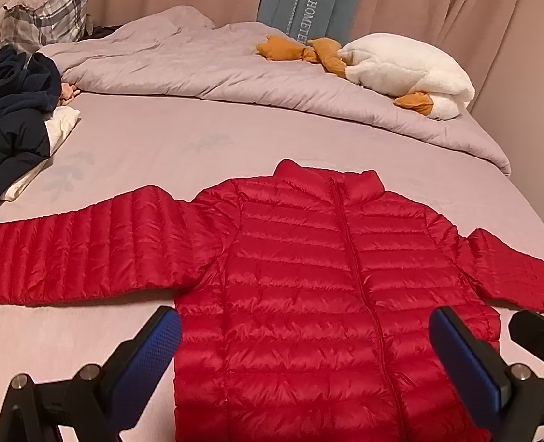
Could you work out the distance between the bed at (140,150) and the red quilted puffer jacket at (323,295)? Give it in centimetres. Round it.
Approximately 43 cm.

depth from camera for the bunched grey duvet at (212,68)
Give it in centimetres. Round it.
Approximately 73 cm.

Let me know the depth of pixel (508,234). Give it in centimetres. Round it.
Approximately 53 cm.

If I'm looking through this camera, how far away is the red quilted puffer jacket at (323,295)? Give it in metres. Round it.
Approximately 0.33 m.

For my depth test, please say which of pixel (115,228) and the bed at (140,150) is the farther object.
The bed at (140,150).

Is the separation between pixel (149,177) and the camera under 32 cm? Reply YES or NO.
NO.

